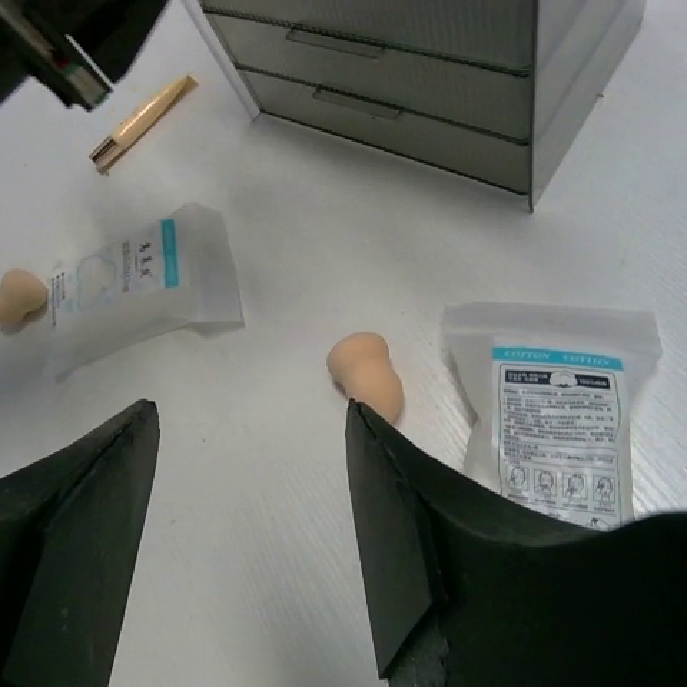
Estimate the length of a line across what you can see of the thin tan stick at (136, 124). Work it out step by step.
True size ≈ 11.9 cm
Endpoints: (96, 165), (186, 76)
Size in the image = sqrt((186 - 96)^2 + (165 - 76)^2) = 127 px
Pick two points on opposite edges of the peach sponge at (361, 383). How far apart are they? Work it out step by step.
True size ≈ 3.4 cm
Endpoints: (342, 391), (395, 370)
Size in the image = sqrt((395 - 342)^2 + (391 - 370)^2) = 57 px
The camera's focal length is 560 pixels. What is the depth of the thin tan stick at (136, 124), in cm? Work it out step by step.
Distance = focal length * true size / size in the image = 560 * 11.9 / 127 = 52.5 cm
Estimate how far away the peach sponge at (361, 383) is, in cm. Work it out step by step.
Distance = focal length * true size / size in the image = 560 * 3.4 / 57 = 33.4 cm
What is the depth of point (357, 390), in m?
0.33
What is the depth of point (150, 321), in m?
0.42
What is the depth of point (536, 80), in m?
0.27
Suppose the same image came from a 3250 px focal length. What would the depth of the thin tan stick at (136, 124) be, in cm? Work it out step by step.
Distance = focal length * true size / size in the image = 3250 * 11.9 / 127 = 304.5 cm
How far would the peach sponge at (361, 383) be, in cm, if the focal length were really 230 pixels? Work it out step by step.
Distance = focal length * true size / size in the image = 230 * 3.4 / 57 = 13.7 cm
